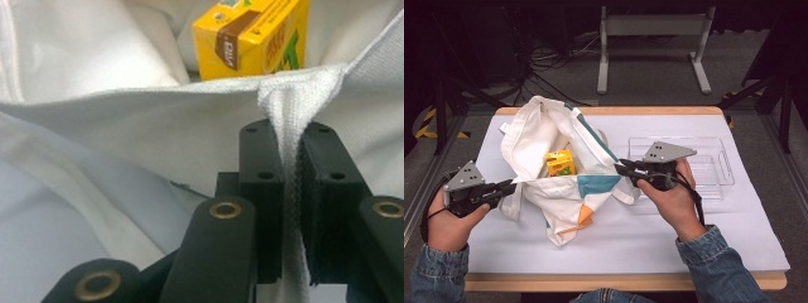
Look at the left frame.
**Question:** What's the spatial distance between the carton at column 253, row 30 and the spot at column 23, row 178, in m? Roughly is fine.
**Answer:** ~0.21 m

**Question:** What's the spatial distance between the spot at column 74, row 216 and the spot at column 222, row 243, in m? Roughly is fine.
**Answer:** ~0.22 m

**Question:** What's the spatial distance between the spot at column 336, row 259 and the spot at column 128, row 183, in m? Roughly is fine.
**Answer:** ~0.21 m

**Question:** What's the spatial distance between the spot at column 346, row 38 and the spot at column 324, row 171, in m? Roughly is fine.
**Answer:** ~0.20 m

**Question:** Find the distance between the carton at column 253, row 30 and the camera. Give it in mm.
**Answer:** The camera is 191 mm from the carton at column 253, row 30.

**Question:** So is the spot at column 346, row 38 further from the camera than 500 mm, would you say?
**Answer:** nope

